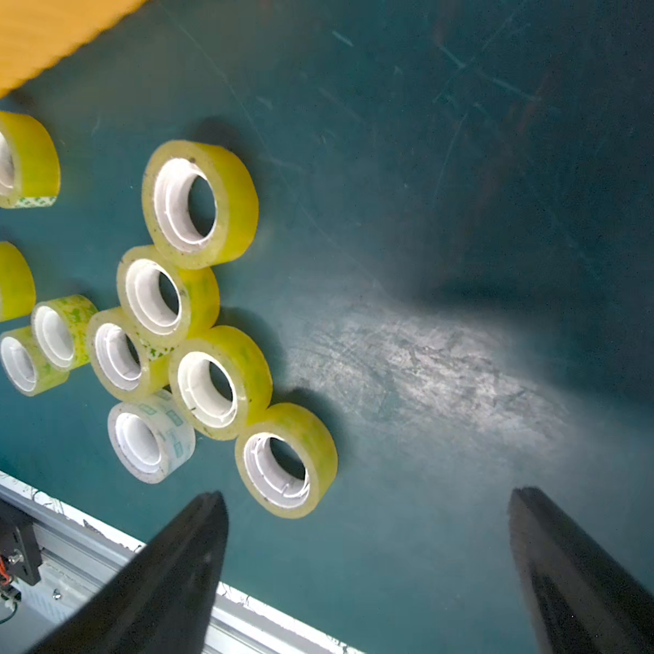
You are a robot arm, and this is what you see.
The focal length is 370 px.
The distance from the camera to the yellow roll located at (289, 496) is 0.174 m.
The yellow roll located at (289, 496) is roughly 0.049 m across.
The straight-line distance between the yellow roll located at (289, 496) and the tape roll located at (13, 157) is 0.216 m.
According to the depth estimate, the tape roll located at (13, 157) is 0.191 m from the camera.
